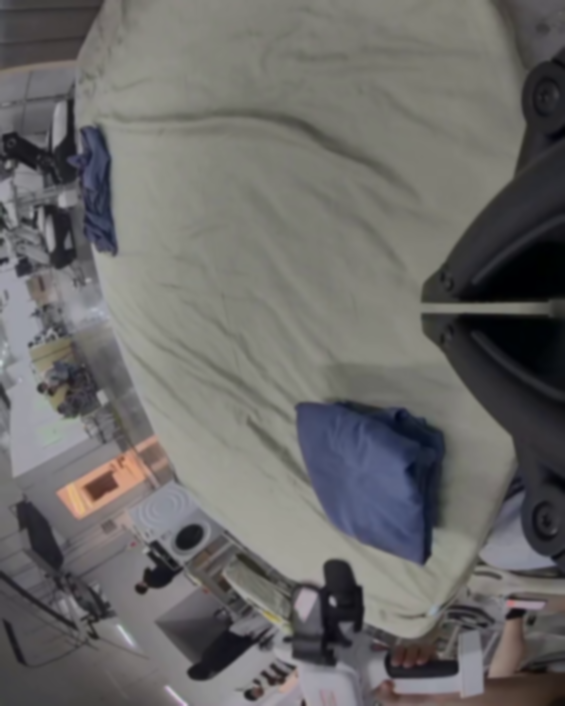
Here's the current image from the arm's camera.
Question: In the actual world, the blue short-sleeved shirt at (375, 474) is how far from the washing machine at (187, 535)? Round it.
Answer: 308 cm.

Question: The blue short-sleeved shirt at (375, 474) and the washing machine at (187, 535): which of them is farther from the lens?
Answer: The washing machine.

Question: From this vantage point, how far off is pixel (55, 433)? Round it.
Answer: 573 cm.

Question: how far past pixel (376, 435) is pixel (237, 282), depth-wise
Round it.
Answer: 11 cm.

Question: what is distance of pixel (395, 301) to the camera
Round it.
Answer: 24 cm.

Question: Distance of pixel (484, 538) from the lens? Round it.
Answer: 28 cm.

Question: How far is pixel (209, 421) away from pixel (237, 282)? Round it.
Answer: 37 cm.

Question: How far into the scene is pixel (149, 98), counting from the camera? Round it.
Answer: 34 cm.

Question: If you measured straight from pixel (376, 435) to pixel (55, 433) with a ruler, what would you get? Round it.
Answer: 801 cm.

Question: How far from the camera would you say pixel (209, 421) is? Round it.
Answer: 64 cm.

